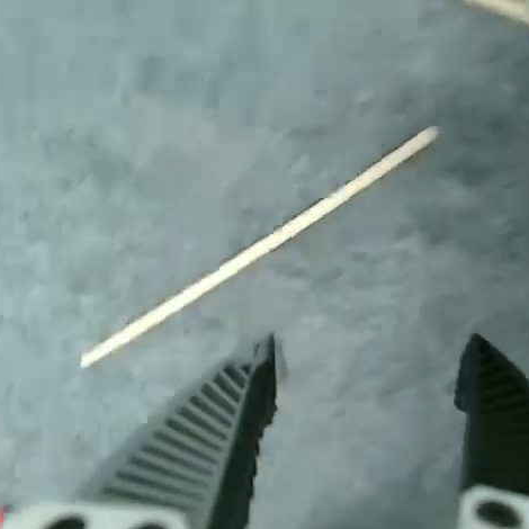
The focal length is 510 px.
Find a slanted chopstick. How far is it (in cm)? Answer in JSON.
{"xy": [259, 249], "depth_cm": 23.2}
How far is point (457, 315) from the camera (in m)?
0.24
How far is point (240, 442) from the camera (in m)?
0.10
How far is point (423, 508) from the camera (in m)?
0.27
